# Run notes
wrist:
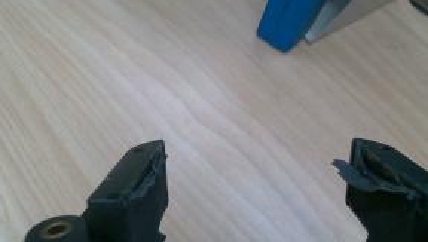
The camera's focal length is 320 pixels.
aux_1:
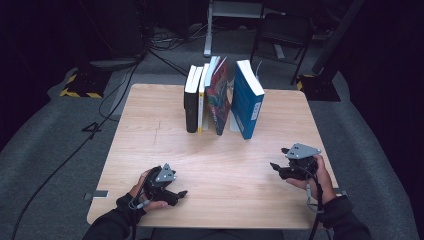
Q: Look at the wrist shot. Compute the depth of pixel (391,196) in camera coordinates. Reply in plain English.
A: I'd say 7.4 cm.
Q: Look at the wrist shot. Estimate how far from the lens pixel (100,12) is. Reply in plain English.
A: It's about 22.3 cm away.
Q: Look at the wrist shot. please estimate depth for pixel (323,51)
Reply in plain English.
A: Its depth is about 25.1 cm.
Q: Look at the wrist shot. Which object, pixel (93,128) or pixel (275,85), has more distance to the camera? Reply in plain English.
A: That would be pixel (275,85).
